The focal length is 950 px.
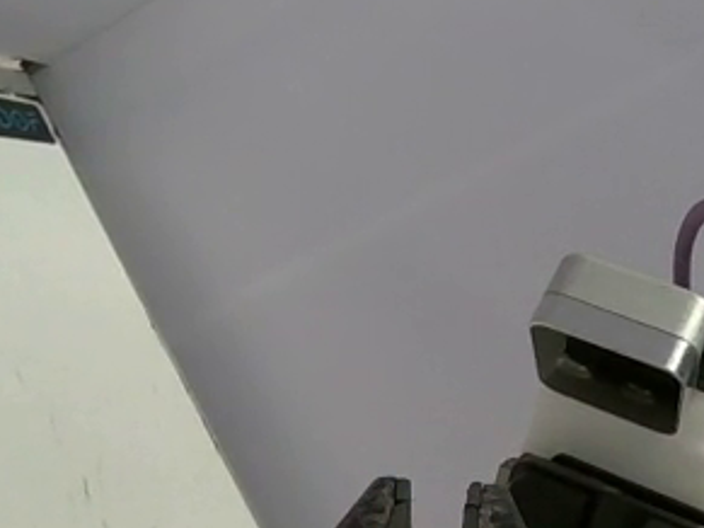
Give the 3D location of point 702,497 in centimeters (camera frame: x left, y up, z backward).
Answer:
(-9.2, -6.1, -23.5)

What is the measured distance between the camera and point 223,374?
84.0 cm

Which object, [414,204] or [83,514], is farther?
[414,204]

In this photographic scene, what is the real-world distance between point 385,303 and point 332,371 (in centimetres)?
7.5

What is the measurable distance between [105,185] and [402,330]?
0.294m

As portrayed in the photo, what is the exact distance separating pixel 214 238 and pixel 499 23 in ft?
0.972

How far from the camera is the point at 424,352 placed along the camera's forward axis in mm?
781

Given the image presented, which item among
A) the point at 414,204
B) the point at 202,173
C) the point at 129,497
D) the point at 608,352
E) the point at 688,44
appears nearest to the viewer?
the point at 608,352

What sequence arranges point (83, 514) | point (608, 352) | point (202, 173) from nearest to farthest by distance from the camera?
point (608, 352)
point (83, 514)
point (202, 173)

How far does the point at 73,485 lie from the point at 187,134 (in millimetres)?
351

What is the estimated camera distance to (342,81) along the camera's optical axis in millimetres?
802

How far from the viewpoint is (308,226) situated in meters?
0.814

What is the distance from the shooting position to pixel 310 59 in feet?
2.658

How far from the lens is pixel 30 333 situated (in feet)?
2.099

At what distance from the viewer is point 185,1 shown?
845 mm

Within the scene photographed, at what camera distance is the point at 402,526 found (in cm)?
12.0

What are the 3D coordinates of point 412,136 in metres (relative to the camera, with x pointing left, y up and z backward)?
(-0.051, 0.100, -0.782)

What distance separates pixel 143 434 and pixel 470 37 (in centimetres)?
39.0

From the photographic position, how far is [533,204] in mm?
749

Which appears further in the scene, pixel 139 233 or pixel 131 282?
pixel 139 233

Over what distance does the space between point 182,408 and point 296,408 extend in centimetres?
10.9

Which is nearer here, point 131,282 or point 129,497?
point 129,497

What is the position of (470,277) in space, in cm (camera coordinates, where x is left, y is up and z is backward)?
(-9.7, -1.1, -76.7)
